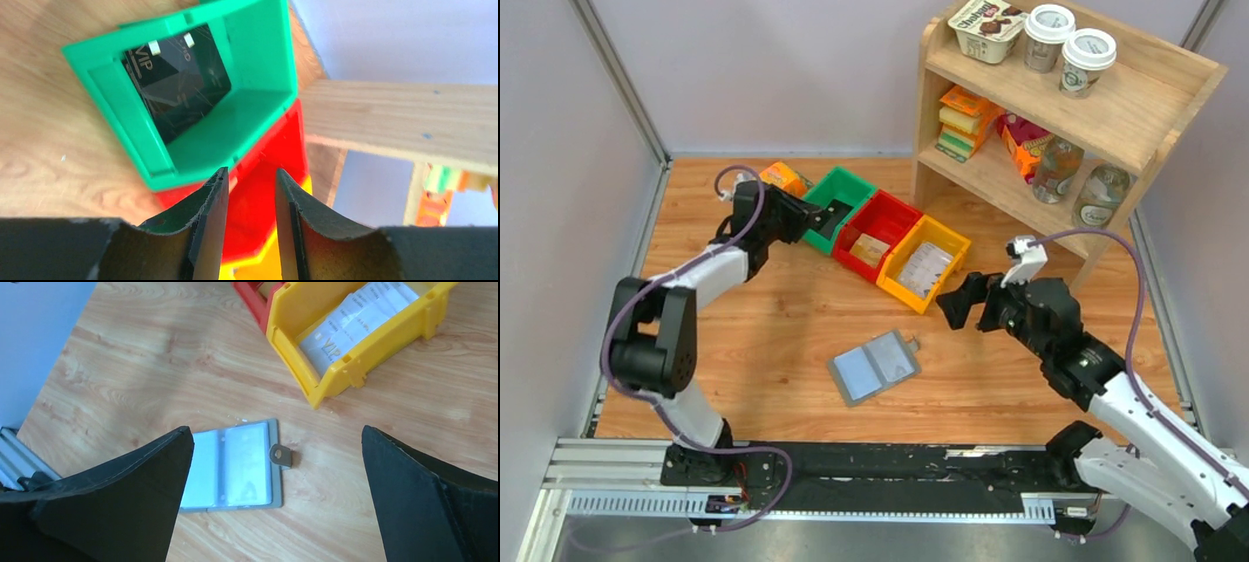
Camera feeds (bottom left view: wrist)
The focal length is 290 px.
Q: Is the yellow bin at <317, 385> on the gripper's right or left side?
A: Hmm, right.
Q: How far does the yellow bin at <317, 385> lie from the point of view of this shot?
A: I'd say 30.1 cm.
